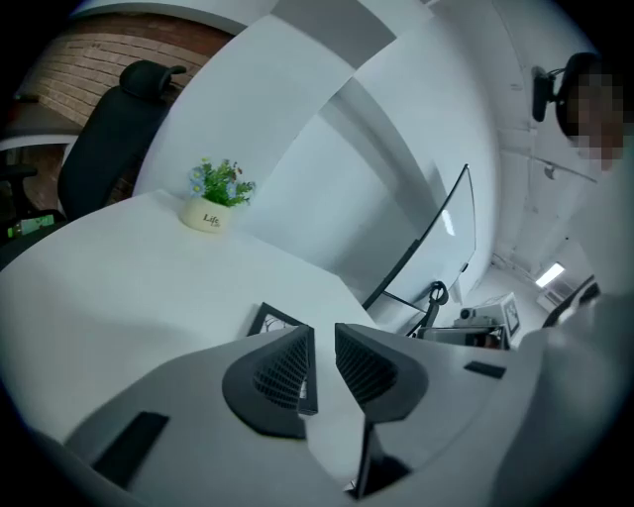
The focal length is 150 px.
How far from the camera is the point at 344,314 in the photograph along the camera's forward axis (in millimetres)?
437

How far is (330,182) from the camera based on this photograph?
0.695m

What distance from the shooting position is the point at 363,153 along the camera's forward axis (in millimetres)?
678

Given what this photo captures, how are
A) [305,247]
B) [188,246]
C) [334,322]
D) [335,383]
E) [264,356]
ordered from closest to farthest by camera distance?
[264,356] < [335,383] < [188,246] < [334,322] < [305,247]

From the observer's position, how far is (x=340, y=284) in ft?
2.184

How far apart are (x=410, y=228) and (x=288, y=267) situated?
1.018 metres

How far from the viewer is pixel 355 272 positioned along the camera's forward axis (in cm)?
103.8

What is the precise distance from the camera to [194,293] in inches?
7.06

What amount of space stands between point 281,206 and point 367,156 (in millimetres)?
518

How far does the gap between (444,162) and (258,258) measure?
46.01 inches

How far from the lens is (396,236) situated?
1.026 m

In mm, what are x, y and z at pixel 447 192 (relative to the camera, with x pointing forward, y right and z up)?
(816, 901, 424)

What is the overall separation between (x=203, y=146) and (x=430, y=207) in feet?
4.228

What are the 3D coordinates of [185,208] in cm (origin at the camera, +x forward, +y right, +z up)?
(27.8, -31.6, 10.5)

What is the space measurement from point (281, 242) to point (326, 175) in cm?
39.7

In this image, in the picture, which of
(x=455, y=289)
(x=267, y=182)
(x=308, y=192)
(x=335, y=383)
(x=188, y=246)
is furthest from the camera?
(x=455, y=289)

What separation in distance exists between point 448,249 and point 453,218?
9.74 inches

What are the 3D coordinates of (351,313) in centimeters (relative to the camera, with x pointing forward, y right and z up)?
(47.6, 10.9, -20.5)

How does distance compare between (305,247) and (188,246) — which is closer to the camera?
(188,246)

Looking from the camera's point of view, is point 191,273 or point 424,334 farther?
point 191,273

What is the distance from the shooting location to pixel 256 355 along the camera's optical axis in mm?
61

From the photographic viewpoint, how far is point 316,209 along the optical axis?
28.92 inches
